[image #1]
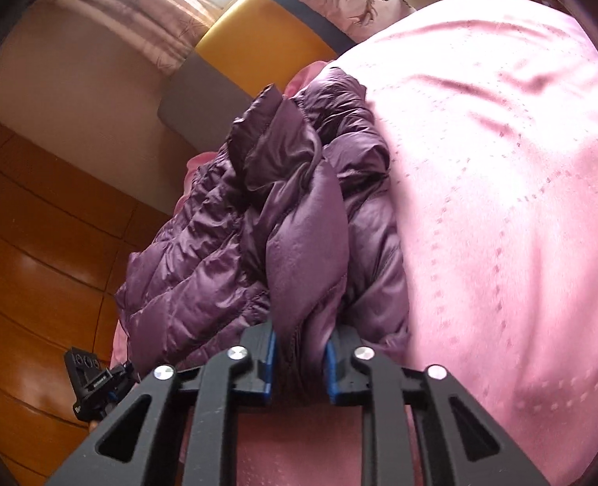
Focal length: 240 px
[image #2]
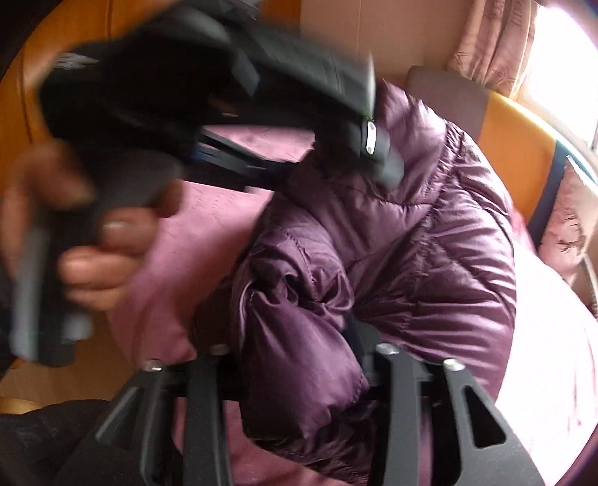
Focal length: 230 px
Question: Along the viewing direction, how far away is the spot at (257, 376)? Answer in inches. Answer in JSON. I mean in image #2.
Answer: {"result_in": 3.0}

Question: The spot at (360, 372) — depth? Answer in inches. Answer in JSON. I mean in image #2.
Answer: {"result_in": 3.1}

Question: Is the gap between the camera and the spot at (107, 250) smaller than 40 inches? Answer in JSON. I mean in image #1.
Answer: {"result": false}

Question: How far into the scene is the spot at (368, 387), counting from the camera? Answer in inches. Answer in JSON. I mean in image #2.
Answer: {"result_in": 2.9}

